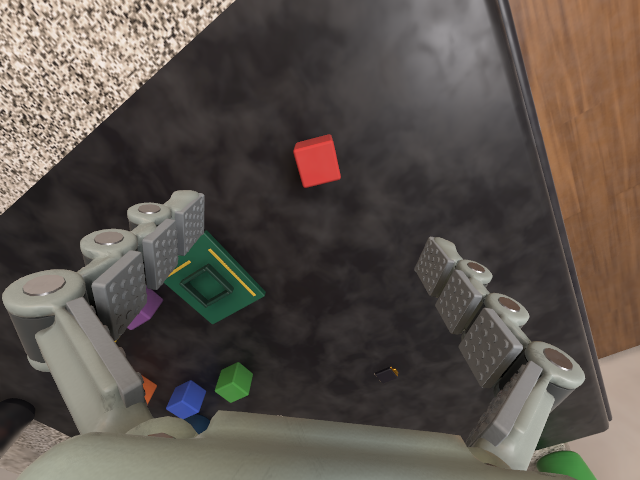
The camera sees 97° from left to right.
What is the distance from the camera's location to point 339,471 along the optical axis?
38mm

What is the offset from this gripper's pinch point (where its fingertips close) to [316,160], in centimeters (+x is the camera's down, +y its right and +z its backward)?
(-7.4, -0.2, -12.5)

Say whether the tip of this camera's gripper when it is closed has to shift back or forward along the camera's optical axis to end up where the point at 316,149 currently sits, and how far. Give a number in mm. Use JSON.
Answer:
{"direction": "forward", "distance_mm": 120}

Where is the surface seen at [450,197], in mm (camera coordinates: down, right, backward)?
(-51, 156, -338)

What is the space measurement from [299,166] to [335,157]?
0.119ft

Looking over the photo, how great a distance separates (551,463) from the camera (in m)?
0.62

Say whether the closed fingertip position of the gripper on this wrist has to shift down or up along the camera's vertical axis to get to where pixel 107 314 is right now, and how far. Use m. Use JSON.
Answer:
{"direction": "down", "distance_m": 0.024}

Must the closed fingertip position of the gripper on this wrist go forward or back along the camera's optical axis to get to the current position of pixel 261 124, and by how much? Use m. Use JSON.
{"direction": "forward", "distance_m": 0.146}

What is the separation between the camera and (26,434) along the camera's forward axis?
573 mm

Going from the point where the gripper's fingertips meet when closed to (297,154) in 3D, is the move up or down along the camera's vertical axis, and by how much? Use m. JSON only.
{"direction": "up", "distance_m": 0.079}

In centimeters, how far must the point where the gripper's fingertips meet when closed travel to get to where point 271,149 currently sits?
19.2

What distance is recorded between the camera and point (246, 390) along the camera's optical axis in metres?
0.46

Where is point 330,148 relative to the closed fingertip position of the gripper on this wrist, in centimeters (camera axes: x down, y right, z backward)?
(-8.4, 1.1, -12.0)

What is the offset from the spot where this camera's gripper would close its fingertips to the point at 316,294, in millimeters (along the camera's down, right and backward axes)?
(82, -4, -257)

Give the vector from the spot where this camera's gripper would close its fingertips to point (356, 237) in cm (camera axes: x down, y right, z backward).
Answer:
(0.0, 4.8, -21.3)

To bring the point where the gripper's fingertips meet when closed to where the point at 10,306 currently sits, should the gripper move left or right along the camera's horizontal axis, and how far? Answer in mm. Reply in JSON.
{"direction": "left", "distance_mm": 69}

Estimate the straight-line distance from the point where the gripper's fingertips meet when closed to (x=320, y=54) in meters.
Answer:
0.21

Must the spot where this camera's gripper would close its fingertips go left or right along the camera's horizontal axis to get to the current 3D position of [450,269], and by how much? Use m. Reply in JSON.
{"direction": "right", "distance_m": 0.063}

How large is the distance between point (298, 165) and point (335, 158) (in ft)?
0.12

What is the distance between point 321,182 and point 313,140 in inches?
1.74
